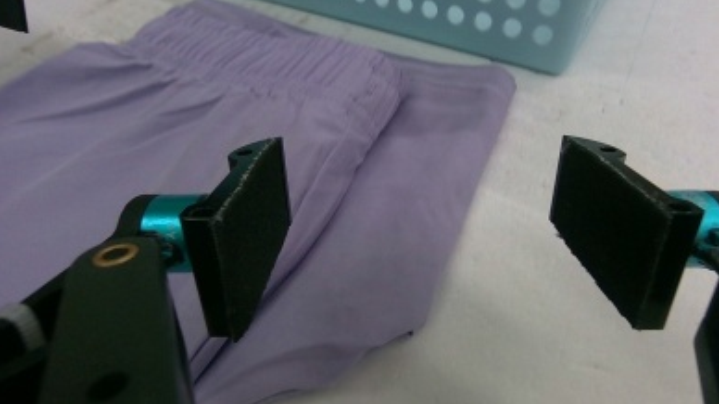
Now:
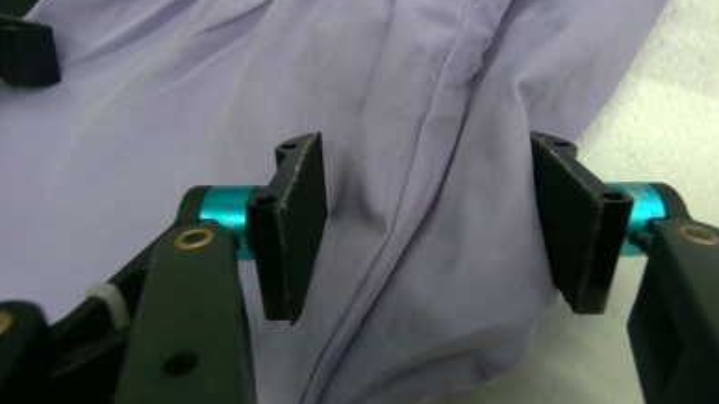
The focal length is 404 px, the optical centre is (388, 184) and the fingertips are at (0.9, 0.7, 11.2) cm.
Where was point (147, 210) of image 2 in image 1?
[83, 246]
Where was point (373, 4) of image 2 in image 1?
[286, 112]
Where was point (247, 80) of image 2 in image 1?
[186, 156]
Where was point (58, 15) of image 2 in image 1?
[40, 81]
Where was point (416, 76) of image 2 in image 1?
[305, 162]
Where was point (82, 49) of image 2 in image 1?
[52, 108]
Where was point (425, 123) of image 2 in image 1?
[307, 194]
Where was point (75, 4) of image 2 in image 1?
[58, 76]
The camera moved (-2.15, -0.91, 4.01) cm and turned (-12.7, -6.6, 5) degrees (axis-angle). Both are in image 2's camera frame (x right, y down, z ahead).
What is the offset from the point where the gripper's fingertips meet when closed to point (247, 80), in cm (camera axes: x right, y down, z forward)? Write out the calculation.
Same point in image 1: (186, 156)
Lens distortion: small, but there's too little parallax to triangulate reliably
Depth by eye ~ 12.5 cm
Right of the camera = (x - centre x) * depth / focal length = (247 - 388) * 12.5 / 404 = -4.4 cm
Down from the camera = (y - centre y) * depth / focal length = (80 - 184) * 12.5 / 404 = -3.2 cm
Offset = (right, down, depth) - fingertips = (-4.4, -3.2, 12.5) - (0.9, 0.7, 11.2) = (-5.3, -3.9, 1.3) cm
Between the fingers? no
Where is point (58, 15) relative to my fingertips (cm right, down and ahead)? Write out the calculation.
Same point in image 1: (40, 81)
Lens distortion: small
Corrected for the turn = (40, 81) rotated by (12.7, 6.6, -5) degrees = (82, 22)
Shift in x = 82 - 58 = 24 px
Pixels from centre = 82 - 388 = -306 px
Depth = (focal length * move right - pixels from centre * move ahead) / shift = (404 * (-2.15) - (-306) * 4.01) / 24 = (-868.6 - (-1227.06)) / 24 = 358.46 / 24 = 14.9 cm
Right of the camera = (x - centre x) * depth / focal length = (58 - 388) * 14.9 / 404 = -12.2 cm
Down from the camera = (y - centre y) * depth / focal length = (15 - 184) * 14.9 / 404 = -6.2 cm
Offset = (right, down, depth) - fingertips = (-12.2, -6.2, 14.9) - (0.9, 0.7, 11.2) = (-13.1, -6.9, 3.7) cm
Between the fingers? no
